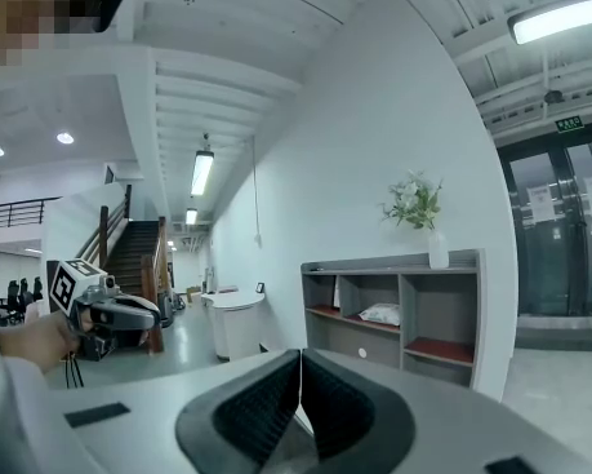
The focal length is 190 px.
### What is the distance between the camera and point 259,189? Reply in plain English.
Approximately 2.0 meters.

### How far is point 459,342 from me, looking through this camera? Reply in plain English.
It's about 0.5 meters away.

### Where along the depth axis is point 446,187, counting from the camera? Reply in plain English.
Estimated at 0.6 meters.

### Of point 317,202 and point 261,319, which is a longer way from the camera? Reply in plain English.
I think point 261,319.

